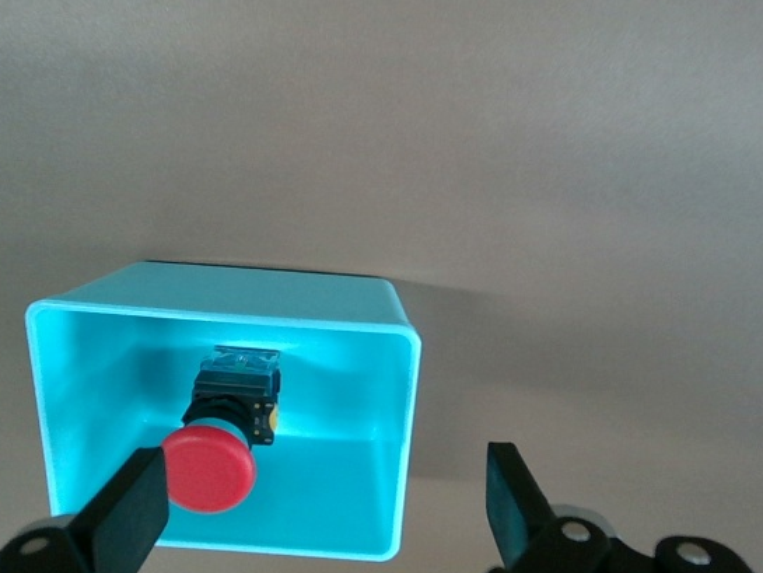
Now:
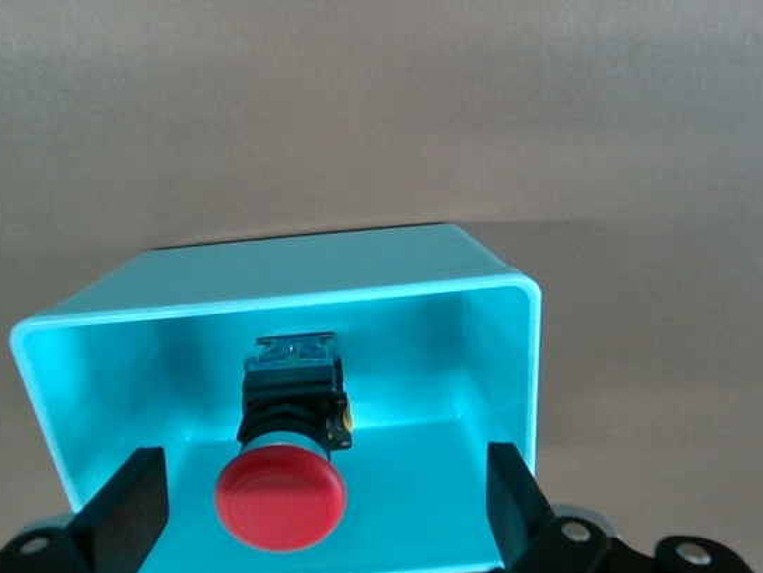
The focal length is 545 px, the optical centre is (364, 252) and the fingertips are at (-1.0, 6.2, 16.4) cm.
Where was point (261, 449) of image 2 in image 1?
[198, 428]
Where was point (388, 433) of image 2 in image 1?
[309, 442]
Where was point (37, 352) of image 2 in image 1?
[43, 328]
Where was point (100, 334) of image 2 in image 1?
[92, 322]
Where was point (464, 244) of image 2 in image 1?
[385, 297]
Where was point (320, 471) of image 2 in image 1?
[239, 454]
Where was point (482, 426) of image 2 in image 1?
[384, 449]
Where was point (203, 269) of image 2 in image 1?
[181, 284]
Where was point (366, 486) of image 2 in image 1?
[283, 480]
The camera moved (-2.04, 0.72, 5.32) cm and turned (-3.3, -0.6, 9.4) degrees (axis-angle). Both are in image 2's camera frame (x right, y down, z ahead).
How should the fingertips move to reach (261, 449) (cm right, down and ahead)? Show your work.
Same point in image 1: (198, 428)
Lens distortion: small
With the camera's turn undone = (198, 428) rotated by (3.3, 0.6, -9.4) degrees = (235, 417)
Shift in y = 417 − 449 = -32 px
Pixels from centre = 417 − 252 = 165 px
Depth = (focal length × move down − pixels from centre × move ahead) ÷ shift = (545 × 0.72 − 165 × 5.32) ÷ (-32) = (392.4 − 877.8) ÷ (-32) = -485.4 ÷ (-32) = 15.2 cm
Right of the camera = (x − centre x) × depth ÷ focal length = (261 − 364) × 15.2 ÷ 545 = -2.9 cm
Down from the camera = (y − centre y) × depth ÷ focal length = (449 − 252) × 15.2 ÷ 545 = 5.5 cm
From the fingertips = (right, down, depth) − fingertips = (-2.9, 5.5, 15.2) − (-1.0, 6.2, 16.4) = (-1.9, -0.7, -1.2) cm
Would the fingertips close on that exact spot? yes
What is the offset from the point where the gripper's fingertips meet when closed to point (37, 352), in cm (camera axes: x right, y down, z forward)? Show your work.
Same point in image 1: (43, 328)
Lens distortion: small
With the camera's turn undone = (43, 328) rotated by (3.3, 0.6, -9.4) degrees = (67, 346)
Shift in x = 67 − 37 = 30 px
Pixels from centre = 67 − 364 = -297 px
Depth = (focal length × move right − pixels from centre × move ahead) ÷ shift = (545 × (-2.04) − (-297) × 5.32) ÷ 30 = (-1111.8 − (-1580.04)) ÷ 30 = 468.24 ÷ 30 = 15.6 cm
Right of the camera = (x − centre x) × depth ÷ focal length = (37 − 364) × 15.6 ÷ 545 = -9.4 cm
Down from the camera = (y − centre y) × depth ÷ focal length = (352 − 252) × 15.6 ÷ 545 = 2.9 cm
From the fingertips = (right, down, depth) − fingertips = (-9.4, 2.9, 15.6) − (-1.0, 6.2, 16.4) = (-8.4, -3.3, -0.8) cm
Would the fingertips close on that exact spot? no
